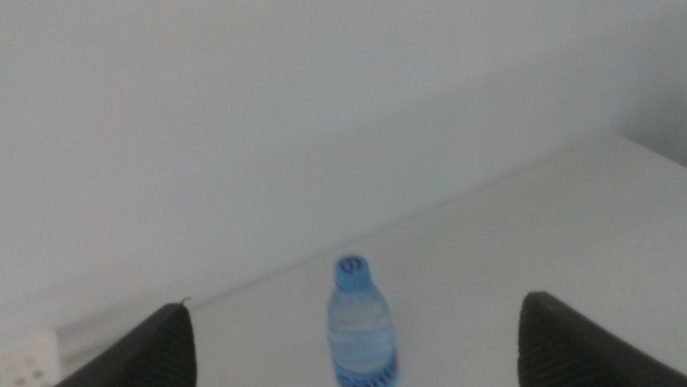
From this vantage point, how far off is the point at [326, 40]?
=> Around 56.7 cm.
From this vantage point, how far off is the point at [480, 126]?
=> Around 74.0 cm.
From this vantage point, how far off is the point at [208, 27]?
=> Around 50.7 cm.
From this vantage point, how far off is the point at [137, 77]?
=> Around 50.0 cm.
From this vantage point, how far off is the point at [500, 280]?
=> Around 64.8 cm.
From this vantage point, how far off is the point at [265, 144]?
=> Around 59.6 cm.
